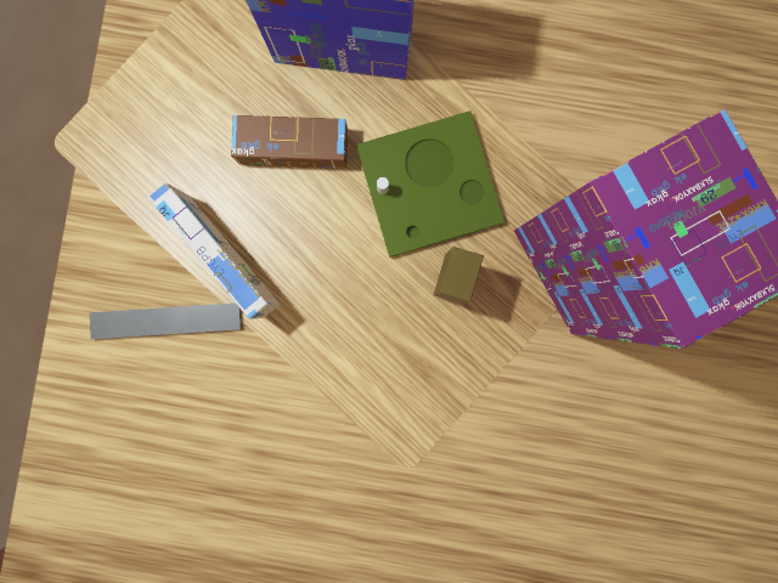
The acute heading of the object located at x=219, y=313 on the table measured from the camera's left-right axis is 4°.
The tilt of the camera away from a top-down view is 2°.
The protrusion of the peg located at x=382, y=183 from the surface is 27 millimeters.
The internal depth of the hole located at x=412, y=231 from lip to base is 8 millimeters.
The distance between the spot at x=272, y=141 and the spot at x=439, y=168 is 170 millimeters.
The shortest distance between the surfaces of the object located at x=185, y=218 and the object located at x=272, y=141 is 61 millimeters.
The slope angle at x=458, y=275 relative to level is 0°.
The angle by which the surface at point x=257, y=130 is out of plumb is 90°.
